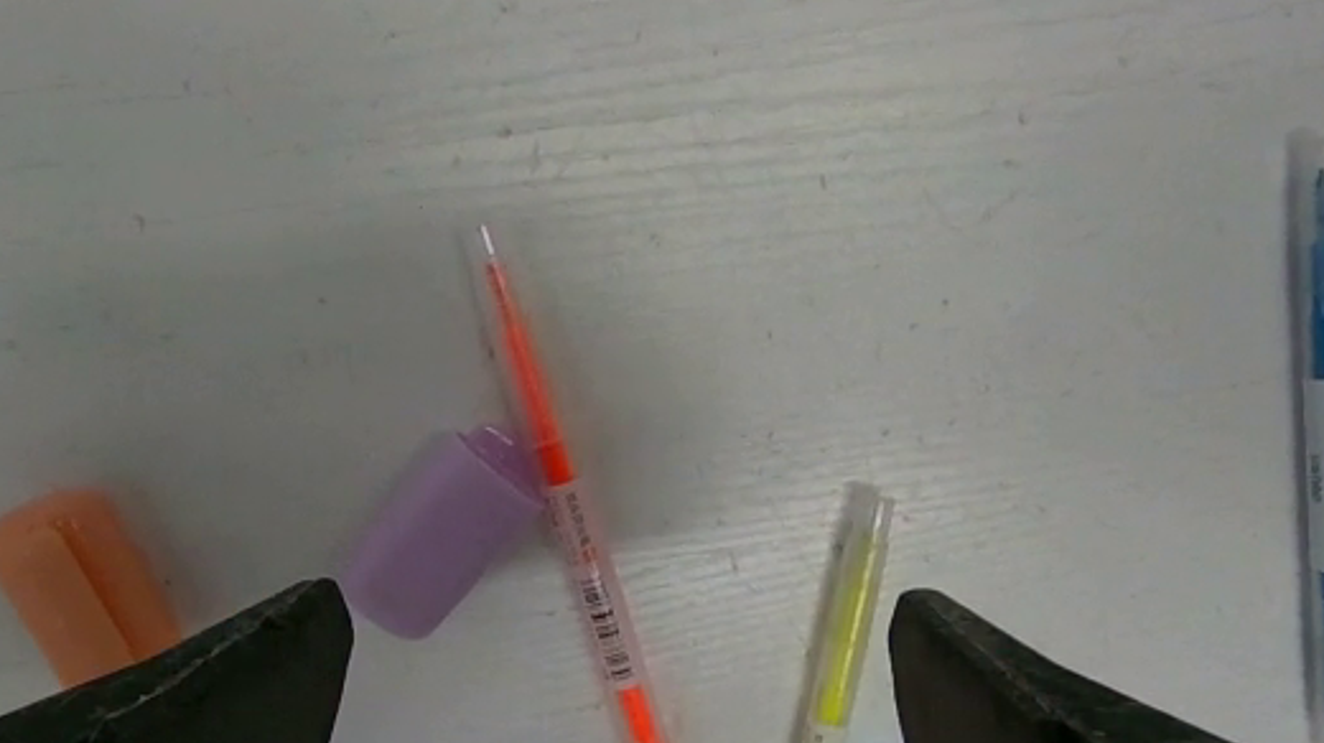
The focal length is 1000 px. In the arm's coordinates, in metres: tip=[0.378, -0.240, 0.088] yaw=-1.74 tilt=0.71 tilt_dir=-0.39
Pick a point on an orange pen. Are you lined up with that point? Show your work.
Orange pen: pixel (599, 589)
Going straight down, the gripper lands at: (572, 518)
Offset right in the image ~ 0.006 m
Offset up in the image ~ -0.016 m
Image right, in the arm's axes = (cos(yaw), sin(yaw)) = (cos(-1.74), sin(-1.74)) = (-0.168, -0.986)
Image up, in the arm's axes = (-sin(yaw), cos(yaw)) = (0.986, -0.168)
Move = offset right * image right + offset up * image up = 0.006 * (-0.168, -0.986) + (-0.016) * (0.986, -0.168) = (-0.017, -0.003) m
Target = tip + move = (0.378, -0.240) + (-0.017, -0.003) = (0.361, -0.243) m
Length of the move = sqrt((-0.017)**2 + (-0.003)**2) = 0.017 m
Lined up (within 0.02 m)? 0.017 < 0.02, so yes
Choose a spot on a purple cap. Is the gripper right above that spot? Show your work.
Purple cap: pixel (462, 505)
Going straight down, the gripper lands at: (572, 518)
Offset right in the image ~ -0.023 m
Offset up in the image ~ 0.005 m
Image right, in the arm's axes = (cos(yaw), sin(yaw)) = (cos(-1.74), sin(-1.74)) = (-0.168, -0.986)
Image up, in the arm's axes = (-sin(yaw), cos(yaw)) = (0.986, -0.168)
Move = offset right * image right + offset up * image up = -0.023 * (-0.168, -0.986) + 0.005 * (0.986, -0.168) = (0.009, 0.022) m
Target = tip + move = (0.378, -0.240) + (0.009, 0.022) = (0.387, -0.218) m
Length of the move = sqrt(0.009**2 + 0.022**2) = 0.024 m
Lined up (within 0.02 m)? 0.024 >= 0.02, so no
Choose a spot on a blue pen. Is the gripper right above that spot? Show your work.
Blue pen: pixel (1317, 199)
Going straight down, the gripper lands at: (572, 518)
Offset right in the image ~ 0.168 m
Offset up in the image ~ 0.068 m
Image right, in the arm's axes = (cos(yaw), sin(yaw)) = (cos(-1.74), sin(-1.74)) = (-0.168, -0.986)
Image up, in the arm's axes = (-sin(yaw), cos(yaw)) = (0.986, -0.168)
Move = offset right * image right + offset up * image up = 0.168 * (-0.168, -0.986) + 0.068 * (0.986, -0.168) = (0.039, -0.177) m
Target = tip + move = (0.378, -0.240) + (0.039, -0.177) = (0.417, -0.417) m
Length of the move = sqrt(0.039**2 + (-0.177)**2) = 0.181 m
Lined up (within 0.02 m)? 0.181 >= 0.02, so no
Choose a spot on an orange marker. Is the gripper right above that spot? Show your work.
Orange marker: pixel (77, 581)
Going straight down, the gripper lands at: (572, 518)
Offset right in the image ~ -0.096 m
Offset up in the image ~ -0.007 m
Image right, in the arm's axes = (cos(yaw), sin(yaw)) = (cos(-1.74), sin(-1.74)) = (-0.168, -0.986)
Image up, in the arm's axes = (-sin(yaw), cos(yaw)) = (0.986, -0.168)
Move = offset right * image right + offset up * image up = -0.096 * (-0.168, -0.986) + (-0.007) * (0.986, -0.168) = (0.009, 0.096) m
Target = tip + move = (0.378, -0.240) + (0.009, 0.096) = (0.387, -0.144) m
Length of the move = sqrt(0.009**2 + 0.096**2) = 0.096 m
Lined up (within 0.02 m)? 0.096 >= 0.02, so no
